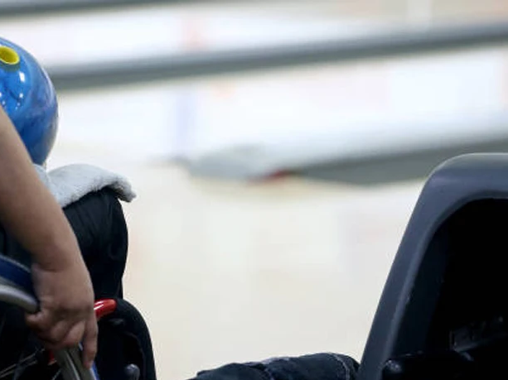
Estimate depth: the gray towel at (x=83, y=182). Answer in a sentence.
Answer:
The camera is separated from the gray towel at (x=83, y=182) by 3.64 meters.
